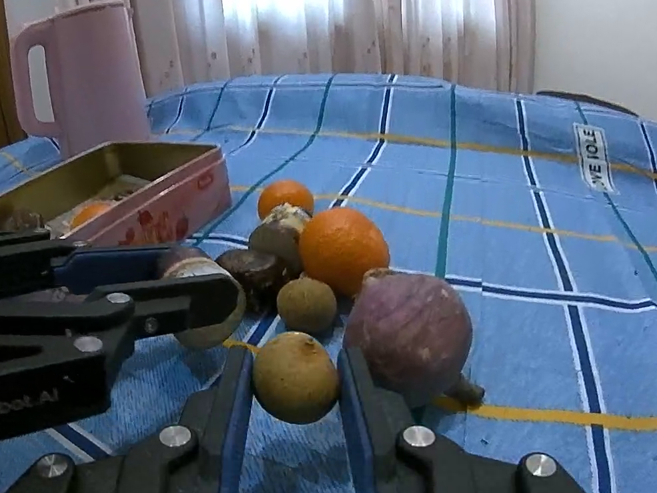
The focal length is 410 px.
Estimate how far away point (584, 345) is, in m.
0.15
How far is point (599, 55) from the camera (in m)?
1.65
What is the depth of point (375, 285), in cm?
14.1
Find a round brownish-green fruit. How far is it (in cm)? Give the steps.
Position in the image: (295, 377)
Edges: (270, 341), (319, 419)
Apparent size = sqrt((319 - 270)**2 + (419 - 341)**2) = 92 px
Real size ~ 2.6 cm
Depth = focal length * real size / apparent size = 410 * 2.6 / 92 = 11.6 cm
